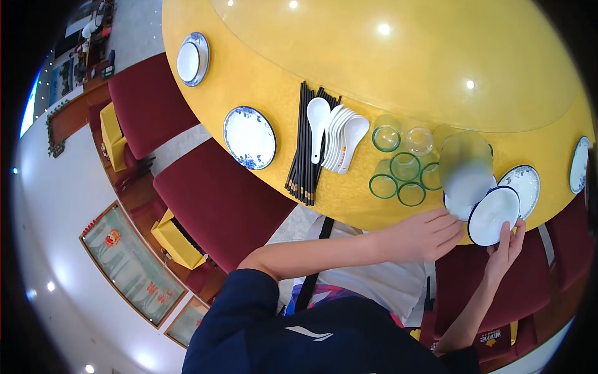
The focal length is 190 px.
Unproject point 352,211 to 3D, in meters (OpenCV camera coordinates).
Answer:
(0.103, 0.047, 0.447)

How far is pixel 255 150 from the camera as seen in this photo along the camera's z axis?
17.88 inches

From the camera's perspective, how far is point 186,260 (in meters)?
2.060

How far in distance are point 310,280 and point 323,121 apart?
0.393m

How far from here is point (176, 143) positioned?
1849 millimetres

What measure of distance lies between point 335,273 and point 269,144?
37.2cm

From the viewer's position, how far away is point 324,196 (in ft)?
1.501

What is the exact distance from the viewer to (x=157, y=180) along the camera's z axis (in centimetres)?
44.0

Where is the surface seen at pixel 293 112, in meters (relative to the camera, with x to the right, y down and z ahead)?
(-0.032, -0.160, 0.368)

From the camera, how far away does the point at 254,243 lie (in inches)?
23.94

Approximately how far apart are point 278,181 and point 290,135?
13.6 cm

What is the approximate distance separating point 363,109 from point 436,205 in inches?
9.77

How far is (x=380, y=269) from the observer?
472 mm

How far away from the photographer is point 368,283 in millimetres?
452

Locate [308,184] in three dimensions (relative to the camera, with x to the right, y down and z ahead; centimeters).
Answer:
(-0.2, -1.7, 44.1)

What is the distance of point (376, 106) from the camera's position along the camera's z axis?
0.294 meters
